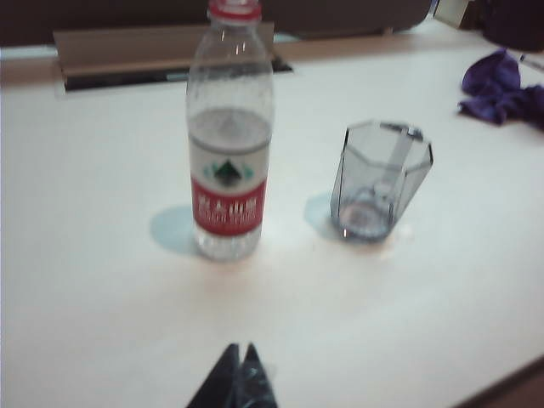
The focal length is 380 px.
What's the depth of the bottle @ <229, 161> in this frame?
About 276mm.

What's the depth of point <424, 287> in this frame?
About 355mm.

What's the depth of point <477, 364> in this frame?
About 304mm.

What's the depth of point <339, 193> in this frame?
About 373mm.

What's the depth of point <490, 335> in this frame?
About 325mm.

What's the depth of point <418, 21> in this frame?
About 912mm.

